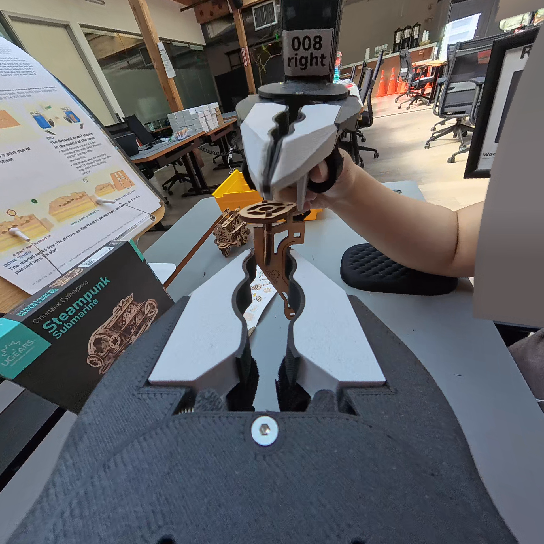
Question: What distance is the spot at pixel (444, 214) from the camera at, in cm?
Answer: 32.3 centimetres.

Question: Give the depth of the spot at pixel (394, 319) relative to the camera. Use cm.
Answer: 34.9 centimetres.

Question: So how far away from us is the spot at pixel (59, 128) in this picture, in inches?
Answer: 15.0 inches.

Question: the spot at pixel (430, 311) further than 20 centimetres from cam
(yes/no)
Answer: Yes.

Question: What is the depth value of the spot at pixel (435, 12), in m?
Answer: 4.858 metres.

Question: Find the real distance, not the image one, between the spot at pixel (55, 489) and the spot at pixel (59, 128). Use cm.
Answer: 53.7 centimetres.

